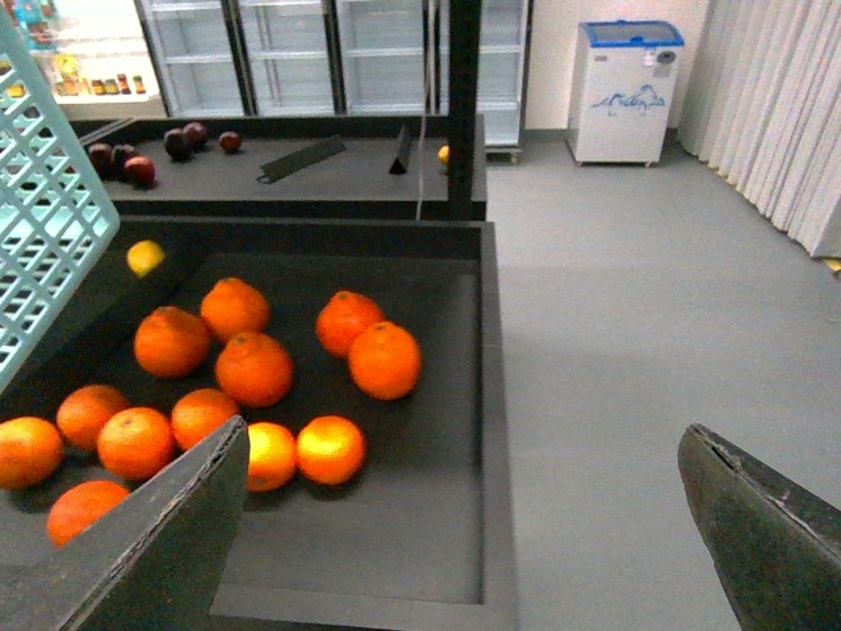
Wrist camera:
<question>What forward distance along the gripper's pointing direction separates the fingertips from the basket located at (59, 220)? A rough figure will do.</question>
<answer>Roughly 0.32m.</answer>
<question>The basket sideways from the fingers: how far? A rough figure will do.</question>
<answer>0.29m left.</answer>
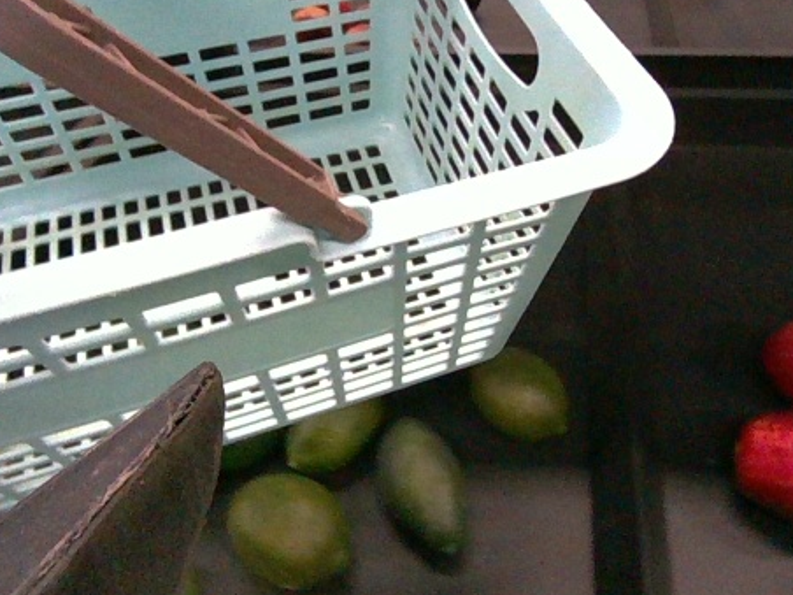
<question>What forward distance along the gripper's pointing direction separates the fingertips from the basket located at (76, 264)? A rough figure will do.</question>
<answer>Roughly 0.08m.</answer>
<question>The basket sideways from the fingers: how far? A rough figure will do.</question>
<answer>0.11m left.</answer>
